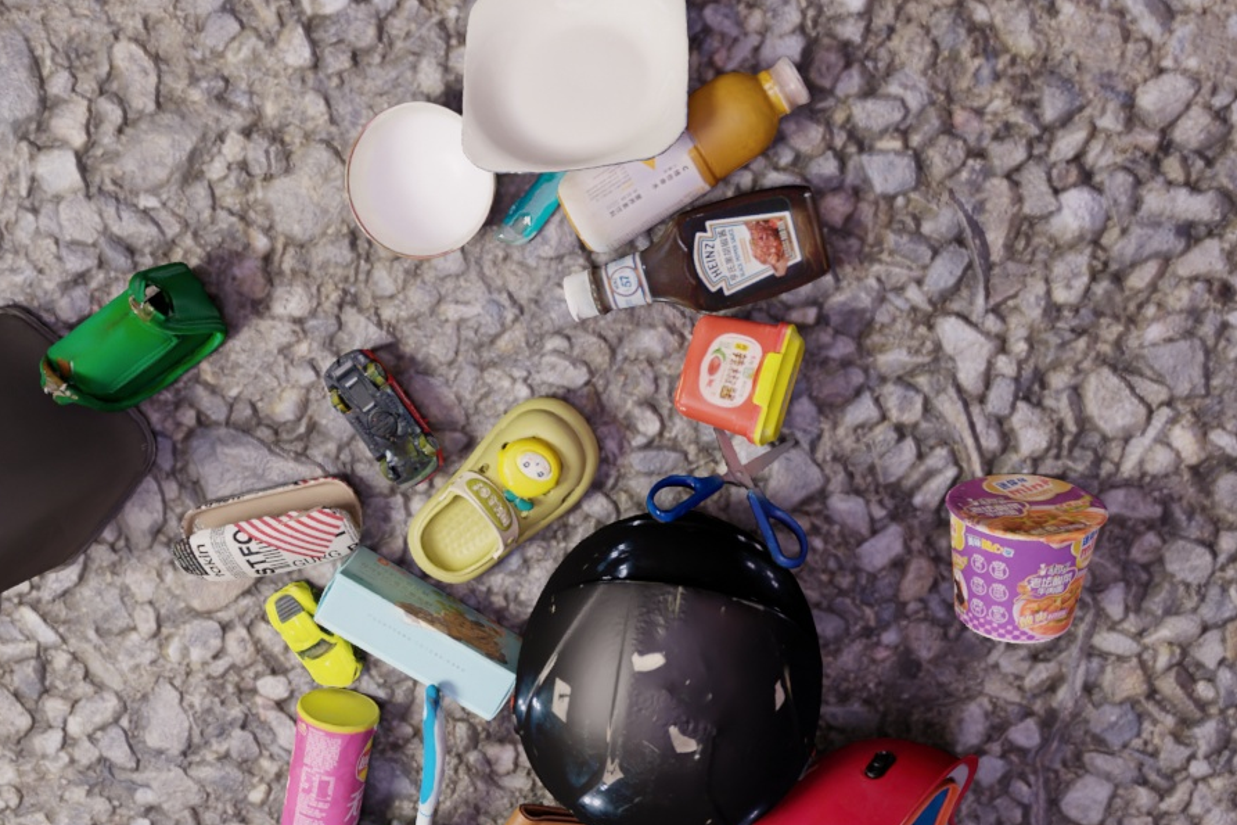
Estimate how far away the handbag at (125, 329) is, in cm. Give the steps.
Edge pixels: (55, 401), (203, 282)
Actual span: about 15.1 cm
Apparent span = sqrt((203 - 55)^2 + (401 - 282)^2) = 190 px
Focal length: about 1270 px
Depth = focal length * actual span / apparent span = 1270 * 15.1 / 190 = 100.9 cm
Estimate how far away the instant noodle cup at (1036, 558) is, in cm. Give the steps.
Edge pixels: (1026, 473), (1026, 643)
Actual span: about 12.8 cm
Apparent span = 643 - 473 = 170 px
Depth = focal length * actual span / apparent span = 1270 * 12.8 / 170 = 95.6 cm
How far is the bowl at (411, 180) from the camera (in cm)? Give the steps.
Edge pixels: (420, 102), (420, 259)
Actual span: about 11.9 cm
Apparent span = 259 - 102 = 157 px
Depth = focal length * actual span / apparent span = 1270 * 11.9 / 157 = 96.3 cm
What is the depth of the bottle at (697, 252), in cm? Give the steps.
Edge pixels: (565, 299), (822, 225)
Actual span: about 20.2 cm
Apparent span = sqrt((822 - 565)^2 + (299 - 225)^2) = 267 px
Depth = focal length * actual span / apparent span = 1270 * 20.2 / 267 = 96.1 cm
